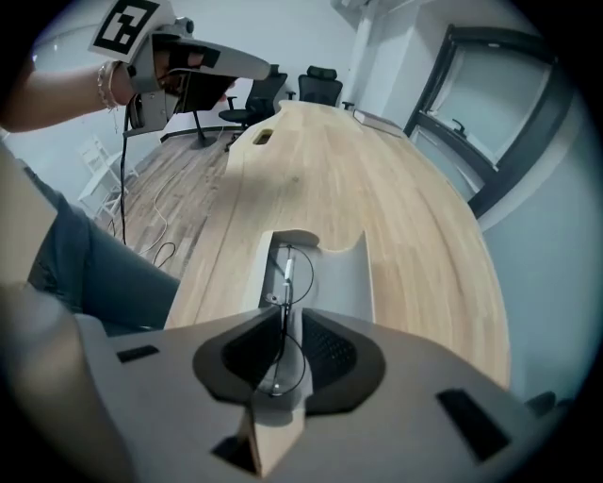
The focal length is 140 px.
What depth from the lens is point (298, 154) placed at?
27.3cm

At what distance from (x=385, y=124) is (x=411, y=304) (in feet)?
2.526

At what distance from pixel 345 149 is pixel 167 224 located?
1.413 metres

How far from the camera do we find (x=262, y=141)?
0.998 ft

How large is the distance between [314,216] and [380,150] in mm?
395

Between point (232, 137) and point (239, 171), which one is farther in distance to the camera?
point (232, 137)

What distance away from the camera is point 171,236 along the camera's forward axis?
932 mm

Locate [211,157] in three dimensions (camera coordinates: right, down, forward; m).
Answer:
(-1.079, -1.057, 1.492)

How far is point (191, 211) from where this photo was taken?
41.91 inches

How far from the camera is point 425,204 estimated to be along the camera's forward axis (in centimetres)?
25.8

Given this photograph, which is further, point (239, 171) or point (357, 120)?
point (357, 120)

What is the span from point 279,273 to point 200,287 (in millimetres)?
83

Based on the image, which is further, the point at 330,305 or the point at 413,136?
the point at 413,136

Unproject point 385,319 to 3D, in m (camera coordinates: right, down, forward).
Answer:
(0.099, 0.087, 0.131)

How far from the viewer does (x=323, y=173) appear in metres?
0.246

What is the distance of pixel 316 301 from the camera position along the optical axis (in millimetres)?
134

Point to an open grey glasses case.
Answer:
(340, 273)

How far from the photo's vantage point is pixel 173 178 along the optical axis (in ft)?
4.098
